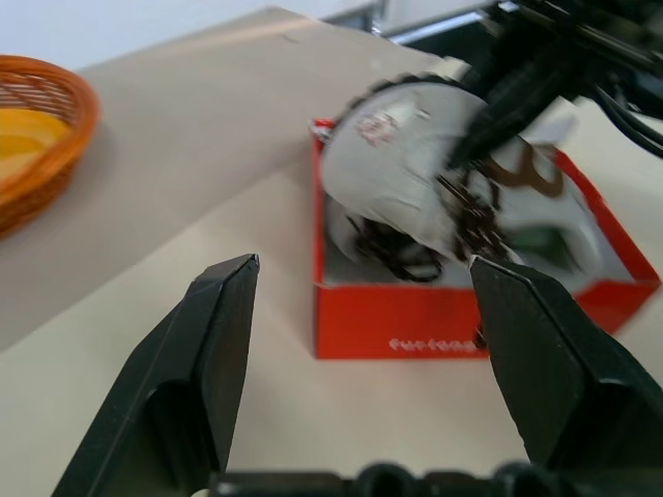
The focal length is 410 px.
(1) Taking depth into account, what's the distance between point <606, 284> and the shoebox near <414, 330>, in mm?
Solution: 110 millimetres
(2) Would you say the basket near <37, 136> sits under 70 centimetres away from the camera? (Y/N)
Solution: Y
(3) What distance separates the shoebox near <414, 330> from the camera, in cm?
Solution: 25.0 centimetres
